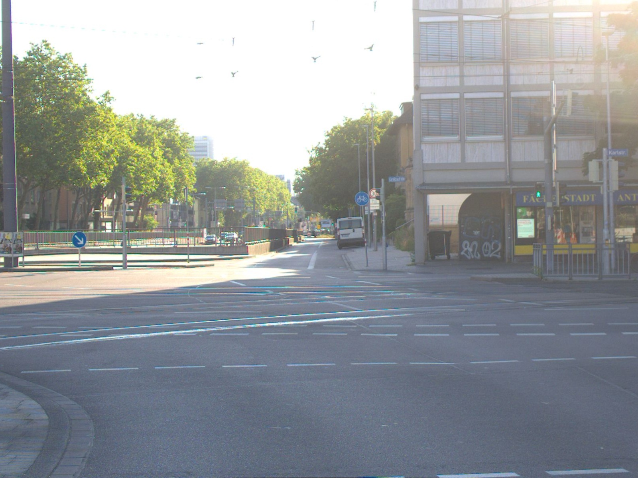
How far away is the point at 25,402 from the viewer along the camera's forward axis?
11.8 metres

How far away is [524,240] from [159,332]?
3658 cm

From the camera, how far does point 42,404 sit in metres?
11.6

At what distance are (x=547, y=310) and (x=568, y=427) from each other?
43.3 ft

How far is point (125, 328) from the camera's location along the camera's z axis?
20816 mm

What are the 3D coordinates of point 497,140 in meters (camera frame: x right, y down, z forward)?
(7.14, -3.92, 54.77)

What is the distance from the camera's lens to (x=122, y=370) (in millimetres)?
14425

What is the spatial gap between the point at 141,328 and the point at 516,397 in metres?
9.48

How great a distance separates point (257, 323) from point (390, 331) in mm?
2729

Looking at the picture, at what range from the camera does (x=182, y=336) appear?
18851mm

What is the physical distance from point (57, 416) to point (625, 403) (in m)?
4.85

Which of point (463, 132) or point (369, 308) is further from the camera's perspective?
point (463, 132)

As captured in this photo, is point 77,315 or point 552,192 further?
point 552,192

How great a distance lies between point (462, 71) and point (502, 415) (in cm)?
4484

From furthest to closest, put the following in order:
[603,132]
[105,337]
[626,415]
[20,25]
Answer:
[603,132] → [20,25] → [105,337] → [626,415]

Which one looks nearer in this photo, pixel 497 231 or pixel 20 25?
pixel 20 25

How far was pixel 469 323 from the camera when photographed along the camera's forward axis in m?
20.8

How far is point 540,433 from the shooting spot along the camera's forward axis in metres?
10.1

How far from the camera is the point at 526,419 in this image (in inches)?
429

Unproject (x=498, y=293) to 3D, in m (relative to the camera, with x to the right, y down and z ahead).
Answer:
(3.85, 1.17, 29.34)

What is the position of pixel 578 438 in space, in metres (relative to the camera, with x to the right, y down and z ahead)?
(1.87, 1.43, 9.82)

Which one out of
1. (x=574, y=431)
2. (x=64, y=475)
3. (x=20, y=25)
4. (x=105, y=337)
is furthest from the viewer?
(x=20, y=25)

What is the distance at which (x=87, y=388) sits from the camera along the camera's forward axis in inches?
507
